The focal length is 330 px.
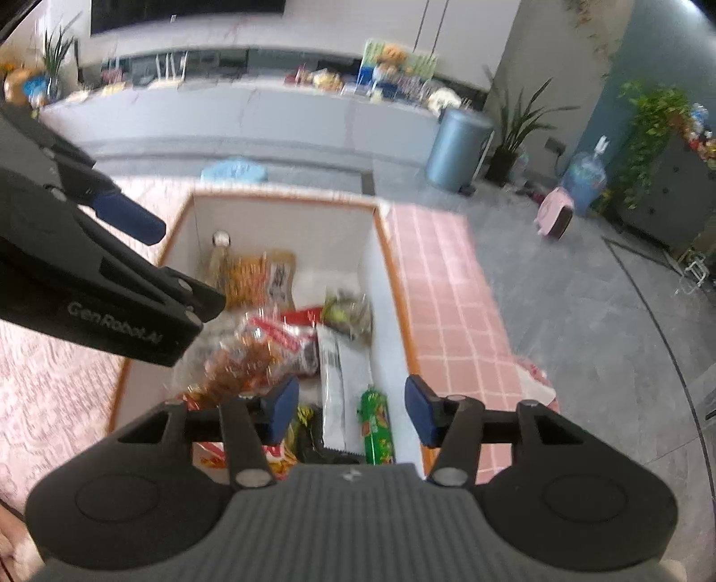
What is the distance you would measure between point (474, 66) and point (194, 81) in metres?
1.545

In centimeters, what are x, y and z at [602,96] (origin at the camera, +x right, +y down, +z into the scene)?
(165.7, -136.2, 141.0)

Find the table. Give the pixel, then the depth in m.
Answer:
[448,287], 0.474 m

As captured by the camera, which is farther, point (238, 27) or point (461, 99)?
point (461, 99)

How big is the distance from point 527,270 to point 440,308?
1.065 metres

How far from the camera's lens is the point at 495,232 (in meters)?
1.417

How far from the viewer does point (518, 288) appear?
47.16 inches

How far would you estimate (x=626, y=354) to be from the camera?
108.0 cm

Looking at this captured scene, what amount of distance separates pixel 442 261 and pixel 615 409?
1008 mm

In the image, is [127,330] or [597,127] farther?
[597,127]

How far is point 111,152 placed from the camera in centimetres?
137.4

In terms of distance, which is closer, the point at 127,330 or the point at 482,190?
the point at 127,330

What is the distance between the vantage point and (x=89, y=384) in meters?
0.274

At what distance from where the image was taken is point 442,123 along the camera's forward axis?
141.3cm

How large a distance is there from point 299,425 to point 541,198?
6.813 feet

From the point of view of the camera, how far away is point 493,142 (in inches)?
68.06

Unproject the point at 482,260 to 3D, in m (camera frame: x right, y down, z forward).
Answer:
(0.520, -0.168, 1.257)

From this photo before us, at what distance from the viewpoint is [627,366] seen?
3.399 feet
